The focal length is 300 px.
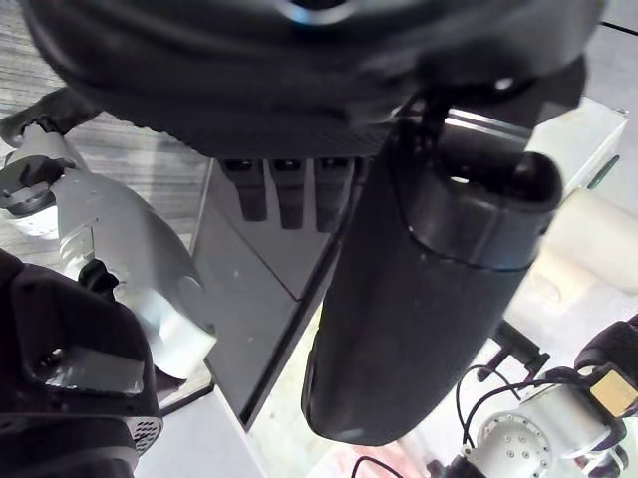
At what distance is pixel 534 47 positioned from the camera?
0.140 ft

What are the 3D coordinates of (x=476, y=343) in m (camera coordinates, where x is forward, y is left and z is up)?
(0.066, -0.031, -0.020)

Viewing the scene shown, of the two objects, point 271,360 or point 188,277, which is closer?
point 188,277

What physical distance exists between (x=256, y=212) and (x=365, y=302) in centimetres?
13.0

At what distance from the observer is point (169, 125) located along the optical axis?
0.061 m

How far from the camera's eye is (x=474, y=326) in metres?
0.061

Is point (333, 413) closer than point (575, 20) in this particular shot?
No

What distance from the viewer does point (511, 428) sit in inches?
12.10

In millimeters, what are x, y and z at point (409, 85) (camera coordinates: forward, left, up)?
(49, -12, 26)

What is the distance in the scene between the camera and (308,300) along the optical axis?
1.588 ft

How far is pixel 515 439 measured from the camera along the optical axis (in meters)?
0.301

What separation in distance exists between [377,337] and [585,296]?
0.763 m

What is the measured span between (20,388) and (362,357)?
0.328 feet

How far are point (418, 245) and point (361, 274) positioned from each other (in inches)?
0.58

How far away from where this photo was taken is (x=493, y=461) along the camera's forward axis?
29.9 cm

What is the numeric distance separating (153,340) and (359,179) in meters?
0.156

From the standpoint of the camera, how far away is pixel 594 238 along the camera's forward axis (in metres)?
0.327

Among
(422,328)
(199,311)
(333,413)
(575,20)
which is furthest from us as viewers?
(199,311)

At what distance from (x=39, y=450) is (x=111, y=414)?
20 millimetres

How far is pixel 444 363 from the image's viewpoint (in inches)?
2.70

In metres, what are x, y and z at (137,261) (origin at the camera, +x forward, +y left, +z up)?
(0.210, 0.135, -0.009)

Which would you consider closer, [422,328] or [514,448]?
[422,328]

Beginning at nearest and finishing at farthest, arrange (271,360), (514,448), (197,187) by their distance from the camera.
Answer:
(514,448) → (271,360) → (197,187)
